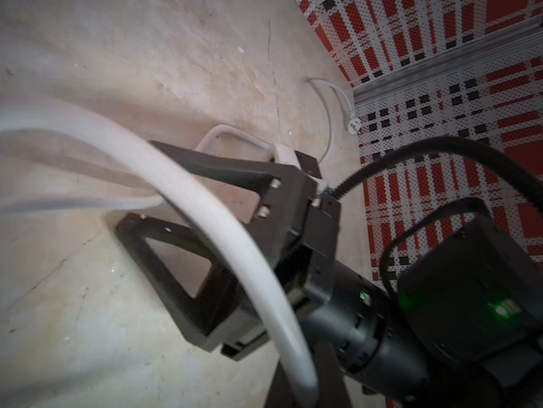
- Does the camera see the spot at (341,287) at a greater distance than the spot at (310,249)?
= yes
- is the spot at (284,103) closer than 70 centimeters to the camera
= yes
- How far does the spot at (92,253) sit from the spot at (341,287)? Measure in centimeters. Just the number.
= 14.1
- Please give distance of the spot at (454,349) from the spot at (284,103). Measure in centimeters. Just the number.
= 32.9
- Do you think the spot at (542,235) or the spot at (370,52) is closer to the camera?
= spot at (542,235)
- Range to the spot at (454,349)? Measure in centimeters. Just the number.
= 12.3
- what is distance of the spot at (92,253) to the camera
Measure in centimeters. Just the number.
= 17.0
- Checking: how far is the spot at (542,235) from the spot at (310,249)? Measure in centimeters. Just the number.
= 62.1
